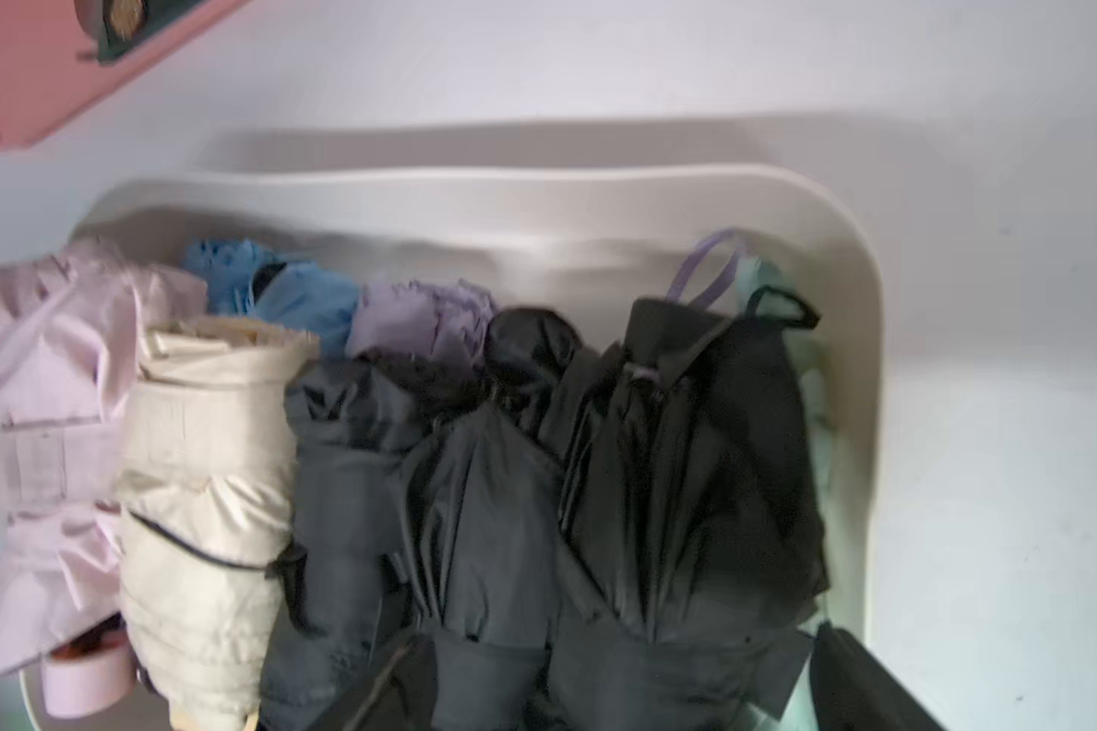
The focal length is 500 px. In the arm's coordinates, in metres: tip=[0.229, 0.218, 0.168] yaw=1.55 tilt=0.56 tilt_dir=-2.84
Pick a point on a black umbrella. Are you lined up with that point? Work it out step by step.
Black umbrella: at (674, 469)
Going straight down, the gripper lands at: (650, 576)
Error right in the image ≈ 0.006 m
Error up in the image ≈ 0.027 m
Image right, in the arm's axes = (cos(yaw), sin(yaw)) = (cos(1.55), sin(1.55)) = (0.021, 1.000)
Image up, in the arm's axes = (-sin(yaw), cos(yaw)) = (-1.000, 0.021)
Move = error right * image right + error up * image up = 0.006 * (0.021, 1.000) + 0.027 * (-1.000, 0.021) = (-0.027, 0.007) m
Target = tip + move = (0.229, 0.218) + (-0.027, 0.007) = (0.202, 0.225) m
Distance to move = sqrt((-0.027)^2 + 0.007^2) = 0.028 m
Lined up (within 0.02 m)? 0.028 >= 0.02, so no
